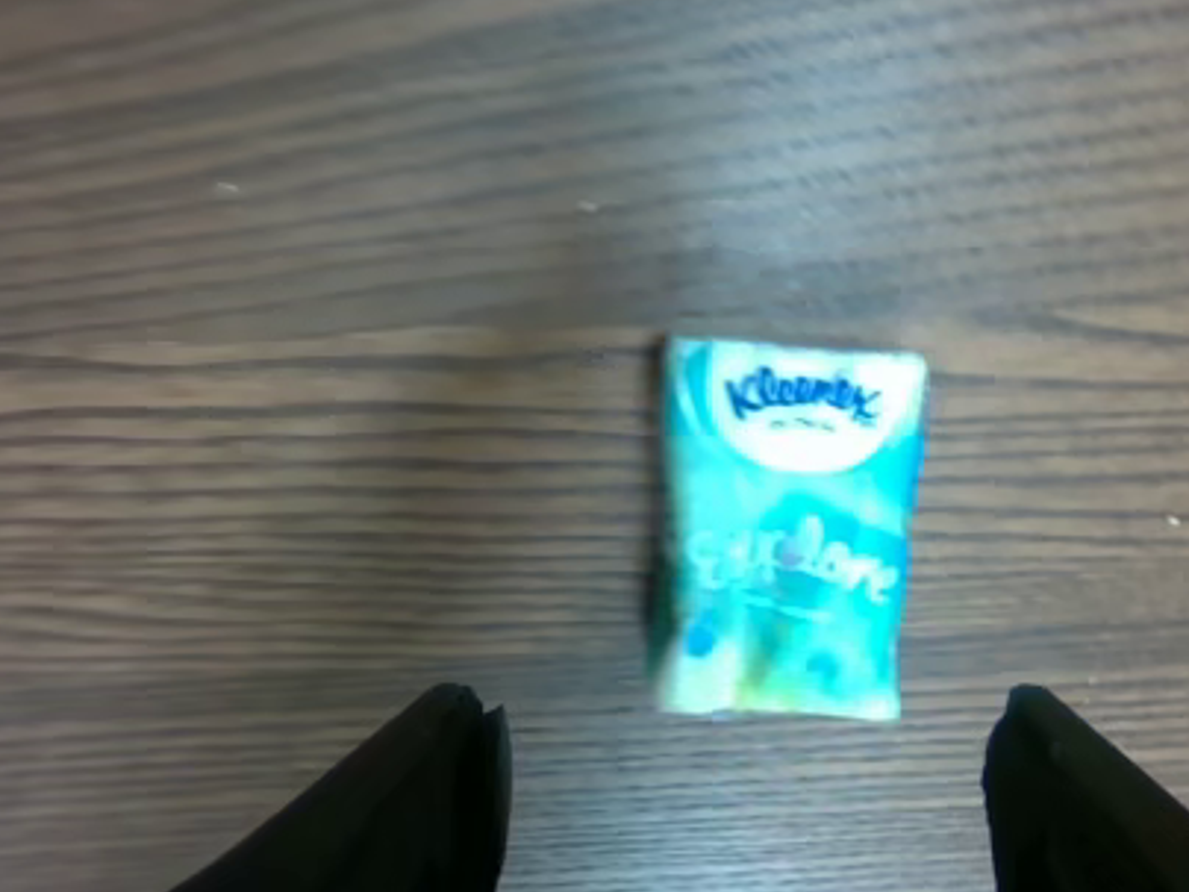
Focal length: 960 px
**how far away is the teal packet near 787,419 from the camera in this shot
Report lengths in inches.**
7.1

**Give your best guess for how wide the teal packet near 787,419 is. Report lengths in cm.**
4.6

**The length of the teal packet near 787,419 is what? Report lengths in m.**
0.071

